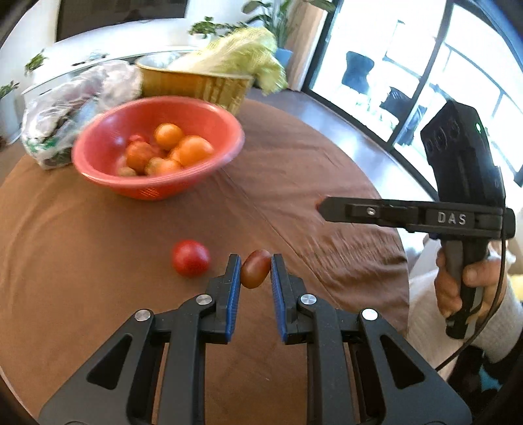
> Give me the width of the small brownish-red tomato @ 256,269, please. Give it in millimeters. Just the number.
16
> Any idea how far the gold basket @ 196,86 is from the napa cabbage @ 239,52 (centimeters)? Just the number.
9.0
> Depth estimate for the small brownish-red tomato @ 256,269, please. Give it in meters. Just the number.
0.115
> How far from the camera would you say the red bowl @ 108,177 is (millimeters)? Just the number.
130
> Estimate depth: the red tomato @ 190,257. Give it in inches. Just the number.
5.6
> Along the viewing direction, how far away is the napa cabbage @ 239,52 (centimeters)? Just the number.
25.0
